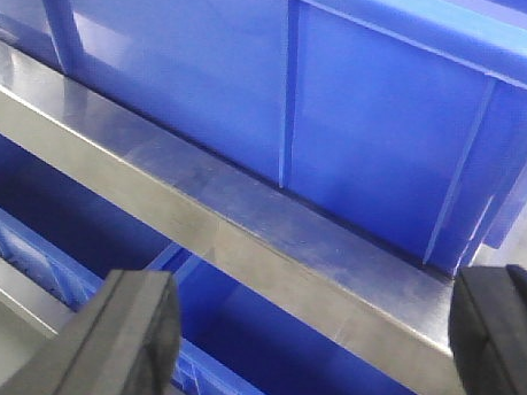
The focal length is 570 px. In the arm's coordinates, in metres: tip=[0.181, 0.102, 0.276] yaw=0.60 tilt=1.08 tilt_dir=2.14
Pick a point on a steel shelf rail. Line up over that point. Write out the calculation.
Steel shelf rail: at (295, 234)
Spot straight below the gripper: below the picture
Gap right in the picture ≈ 0.002 m
Gap up in the picture ≈ 0.127 m
Picture right, in the arm's axes = (cos(yaw), sin(yaw)) = (cos(0.60), sin(0.60)) = (0.825, 0.565)
Picture up, in the arm's axes = (-sin(yaw), cos(yaw)) = (-0.565, 0.825)
Move = gap right × picture right + gap up × picture up = 0.002 × (0.825, 0.565) + 0.127 × (-0.565, 0.825) = (-0.070, 0.106) m
Goal = tip + move = (0.181, 0.102) + (-0.070, 0.106) = (0.111, 0.208) m
Distance to move = √((-0.070)² + 0.106²) = 0.127 m
Lined up to begin with (within 0.02 m)? 0.127 ≥ 0.02, so no
